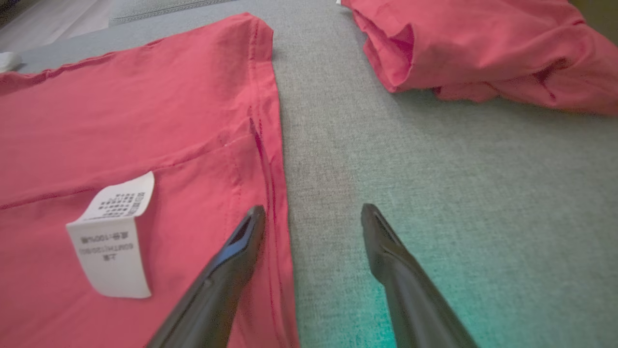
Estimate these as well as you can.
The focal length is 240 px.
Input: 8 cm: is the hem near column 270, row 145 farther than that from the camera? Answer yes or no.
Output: yes
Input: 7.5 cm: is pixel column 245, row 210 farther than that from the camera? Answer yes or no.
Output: yes
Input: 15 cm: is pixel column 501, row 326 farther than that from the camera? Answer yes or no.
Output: no
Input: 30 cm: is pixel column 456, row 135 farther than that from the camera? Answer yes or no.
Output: no
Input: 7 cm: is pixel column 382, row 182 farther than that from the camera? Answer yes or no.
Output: yes
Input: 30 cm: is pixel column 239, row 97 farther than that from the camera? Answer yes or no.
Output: no
